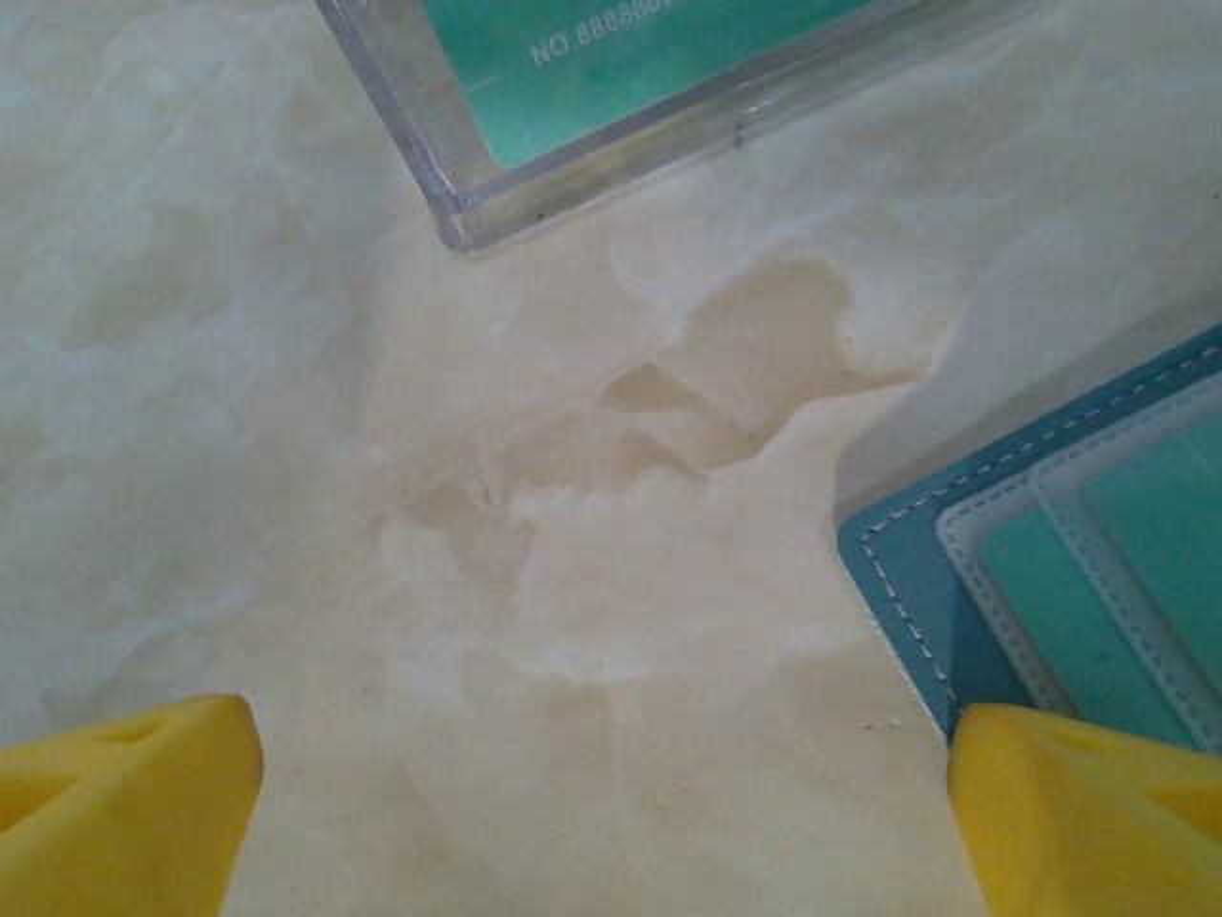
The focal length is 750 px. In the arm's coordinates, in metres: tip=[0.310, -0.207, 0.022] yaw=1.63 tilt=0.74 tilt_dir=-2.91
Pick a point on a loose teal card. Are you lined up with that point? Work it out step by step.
Loose teal card: pixel (631, 58)
Going straight down, the gripper lands at: (617, 732)
Gap right in the picture ≈ 0.005 m
Gap up in the picture ≈ 0.097 m
Picture right, in the arm's axes = (cos(yaw), sin(yaw)) = (cos(1.63), sin(1.63)) = (-0.059, 0.998)
Picture up, in the arm's axes = (-sin(yaw), cos(yaw)) = (-0.998, -0.059)
Move = gap right × picture right + gap up × picture up = 0.005 × (-0.059, 0.998) + 0.097 × (-0.998, -0.059) = (-0.097, -0.001) m
Target = tip + move = (0.310, -0.207) + (-0.097, -0.001) = (0.213, -0.208) m
Length of the move = √((-0.097)² + (-0.001)²) = 0.097 m
Lined up (within 0.02 m)? 0.097 ≥ 0.02, so no
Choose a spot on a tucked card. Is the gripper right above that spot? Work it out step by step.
Tucked card: pixel (1127, 554)
Going straight down, the gripper lands at: (617, 732)
Gap right in the picture ≈ 0.064 m
Gap up in the picture ≈ 0.022 m
Picture right, in the arm's axes = (cos(yaw), sin(yaw)) = (cos(1.63), sin(1.63)) = (-0.059, 0.998)
Picture up, in the arm's axes = (-sin(yaw), cos(yaw)) = (-0.998, -0.059)
Move = gap right × picture right + gap up × picture up = 0.064 × (-0.059, 0.998) + 0.022 × (-0.998, -0.059) = (-0.026, 0.063) m
Target = tip + move = (0.310, -0.207) + (-0.026, 0.063) = (0.284, -0.144) m
Length of the move = √((-0.026)² + 0.063²) = 0.068 m
Lined up (within 0.02 m)? 0.068 ≥ 0.02, so no
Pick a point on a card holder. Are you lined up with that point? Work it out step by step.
Card holder: pixel (917, 574)
Going straight down, the gripper lands at: (617, 732)
Gap right in the picture ≈ 0.040 m
Gap up in the picture ≈ 0.021 m
Picture right, in the arm's axes = (cos(yaw), sin(yaw)) = (cos(1.63), sin(1.63)) = (-0.059, 0.998)
Picture up, in the arm's axes = (-sin(yaw), cos(yaw)) = (-0.998, -0.059)
Move = gap right × picture right + gap up × picture up = 0.040 × (-0.059, 0.998) + 0.021 × (-0.998, -0.059) = (-0.023, 0.039) m
Target = tip + move = (0.310, -0.207) + (-0.023, 0.039) = (0.287, -0.168) m
Length of the move = √((-0.023)² + 0.039²) = 0.045 m
Lined up (within 0.02 m)? 0.045 ≥ 0.02, so no
